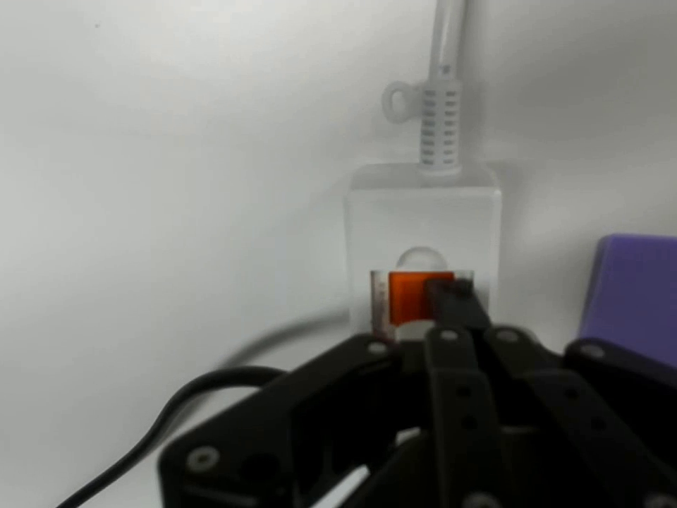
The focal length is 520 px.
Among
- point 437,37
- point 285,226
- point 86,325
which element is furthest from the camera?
point 86,325

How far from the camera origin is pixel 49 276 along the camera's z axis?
235 millimetres

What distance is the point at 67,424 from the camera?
26.6cm

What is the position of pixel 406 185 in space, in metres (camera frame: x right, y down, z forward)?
(0.021, -0.021, 0.162)

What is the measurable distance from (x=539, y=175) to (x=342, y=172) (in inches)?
2.88

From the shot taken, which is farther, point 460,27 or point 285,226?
point 285,226

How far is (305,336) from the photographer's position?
22.7 cm

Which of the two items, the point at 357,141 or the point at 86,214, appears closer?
the point at 357,141

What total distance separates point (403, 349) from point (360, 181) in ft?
0.21

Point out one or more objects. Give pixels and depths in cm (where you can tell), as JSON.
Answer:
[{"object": "thick white cable", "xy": [448, 36]}, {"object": "orange switch", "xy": [407, 295], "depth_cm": 17.2}, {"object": "long white adapter", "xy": [395, 221], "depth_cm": 16.2}, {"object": "black cord", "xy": [231, 376]}]

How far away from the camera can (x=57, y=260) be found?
0.759ft

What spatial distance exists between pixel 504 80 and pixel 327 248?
9.1 cm

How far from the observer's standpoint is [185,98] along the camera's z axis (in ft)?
0.65

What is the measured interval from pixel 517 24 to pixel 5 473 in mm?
330

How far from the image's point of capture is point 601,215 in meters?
0.19

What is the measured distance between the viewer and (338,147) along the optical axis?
19.5cm

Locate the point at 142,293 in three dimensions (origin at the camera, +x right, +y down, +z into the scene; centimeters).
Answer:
(-8.6, 1.7, 23.1)

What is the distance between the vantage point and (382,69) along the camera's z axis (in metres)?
0.18
